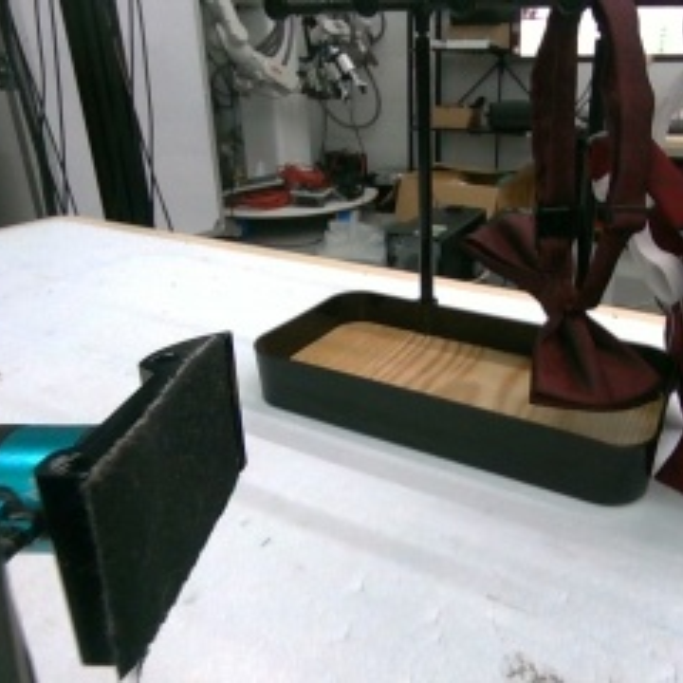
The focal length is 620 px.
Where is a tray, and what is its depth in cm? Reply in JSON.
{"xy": [399, 368], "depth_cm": 33.0}
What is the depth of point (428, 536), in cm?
23.0
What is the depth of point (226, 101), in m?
2.981
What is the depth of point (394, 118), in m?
3.381
